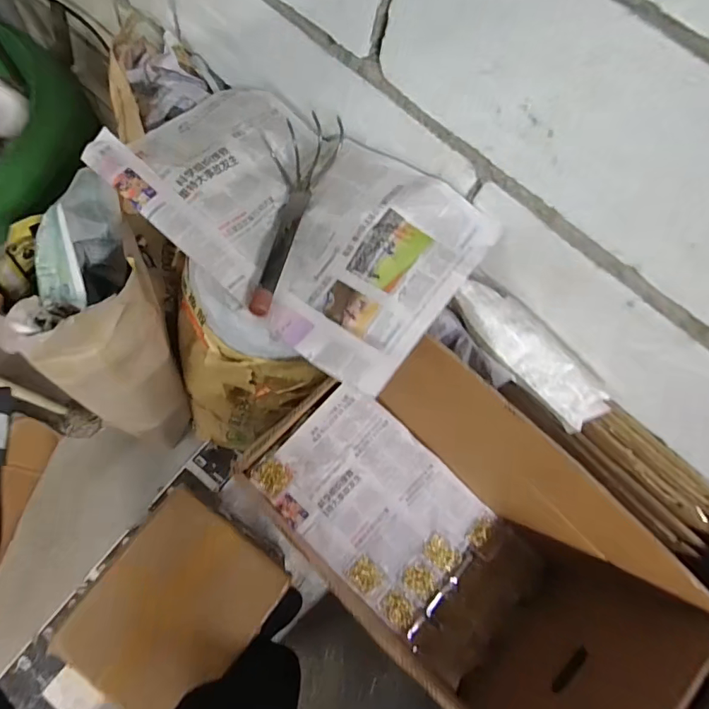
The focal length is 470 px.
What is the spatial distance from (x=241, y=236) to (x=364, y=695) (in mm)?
1184

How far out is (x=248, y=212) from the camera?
67.4 centimetres

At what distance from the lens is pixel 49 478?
1164 millimetres

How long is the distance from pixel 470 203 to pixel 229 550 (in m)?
0.68

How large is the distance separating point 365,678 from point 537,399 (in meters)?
0.93

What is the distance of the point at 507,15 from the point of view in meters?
0.48

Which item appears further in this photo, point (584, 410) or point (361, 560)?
point (361, 560)

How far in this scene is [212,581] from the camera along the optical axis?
0.77m

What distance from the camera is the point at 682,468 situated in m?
0.78

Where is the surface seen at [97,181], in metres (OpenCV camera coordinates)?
(-0.400, -0.265, 0.677)

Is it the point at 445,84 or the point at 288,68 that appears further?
the point at 288,68

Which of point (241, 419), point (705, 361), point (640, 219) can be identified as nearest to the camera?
point (640, 219)

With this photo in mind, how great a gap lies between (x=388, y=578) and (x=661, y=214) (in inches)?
29.42

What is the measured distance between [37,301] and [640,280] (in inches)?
32.65

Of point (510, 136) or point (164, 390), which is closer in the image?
point (510, 136)

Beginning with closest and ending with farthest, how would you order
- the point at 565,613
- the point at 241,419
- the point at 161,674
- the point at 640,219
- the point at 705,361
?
the point at 640,219
the point at 705,361
the point at 161,674
the point at 565,613
the point at 241,419

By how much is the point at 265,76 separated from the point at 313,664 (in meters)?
1.34

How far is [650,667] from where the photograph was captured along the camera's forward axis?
2.506ft

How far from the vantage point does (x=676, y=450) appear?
78.1 centimetres

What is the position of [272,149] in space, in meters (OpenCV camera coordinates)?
(-0.136, -0.317, 0.731)

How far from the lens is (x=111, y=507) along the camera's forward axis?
125.0 cm

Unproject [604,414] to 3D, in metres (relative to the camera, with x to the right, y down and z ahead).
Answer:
(0.365, 0.095, 0.776)

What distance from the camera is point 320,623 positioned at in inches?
48.33
